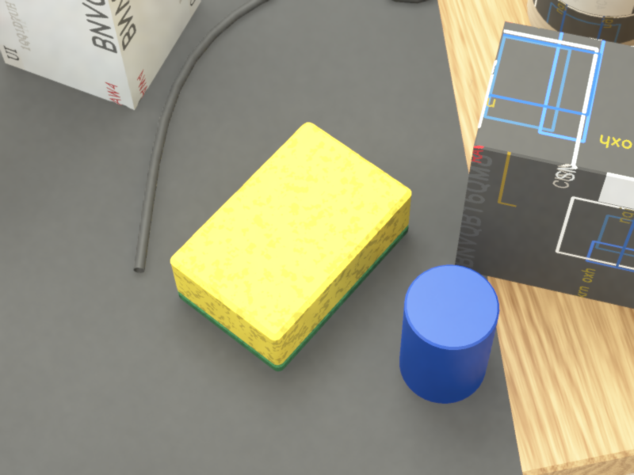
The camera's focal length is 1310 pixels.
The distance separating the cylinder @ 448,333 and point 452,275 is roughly 0.026 m.
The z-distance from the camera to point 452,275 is 0.522 m.
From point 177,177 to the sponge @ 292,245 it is 0.086 m.
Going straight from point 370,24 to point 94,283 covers 0.192 m.
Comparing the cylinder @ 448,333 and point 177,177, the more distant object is point 177,177.
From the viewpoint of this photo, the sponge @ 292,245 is 0.555 m away.
